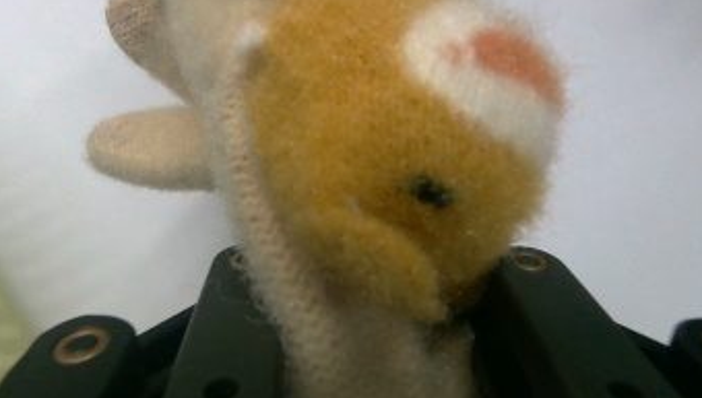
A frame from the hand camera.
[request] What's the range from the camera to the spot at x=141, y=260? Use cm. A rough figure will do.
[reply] 21 centimetres
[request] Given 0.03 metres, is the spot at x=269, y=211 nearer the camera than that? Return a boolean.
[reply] false
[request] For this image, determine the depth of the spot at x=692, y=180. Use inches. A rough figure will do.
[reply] 9 inches
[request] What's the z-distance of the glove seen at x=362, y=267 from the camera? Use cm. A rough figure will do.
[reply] 6 centimetres
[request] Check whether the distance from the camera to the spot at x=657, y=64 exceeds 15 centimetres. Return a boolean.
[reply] true
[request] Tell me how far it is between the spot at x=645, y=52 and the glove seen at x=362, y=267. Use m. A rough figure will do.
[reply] 0.25 metres
